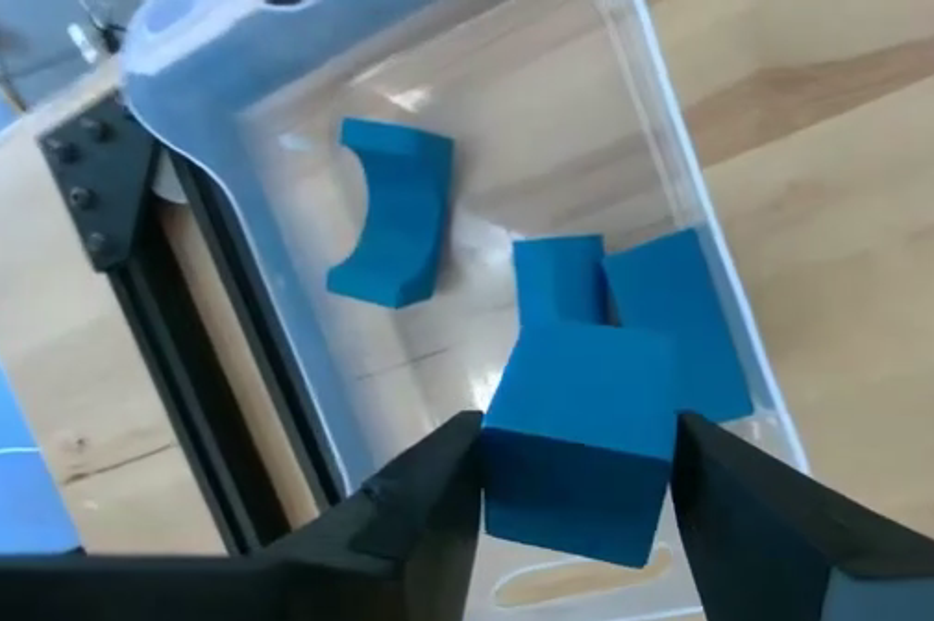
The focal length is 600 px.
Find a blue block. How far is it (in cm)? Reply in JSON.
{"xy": [581, 418], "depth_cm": 9.4}
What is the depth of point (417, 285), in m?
0.218
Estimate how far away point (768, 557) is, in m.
0.072
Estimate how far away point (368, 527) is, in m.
0.064
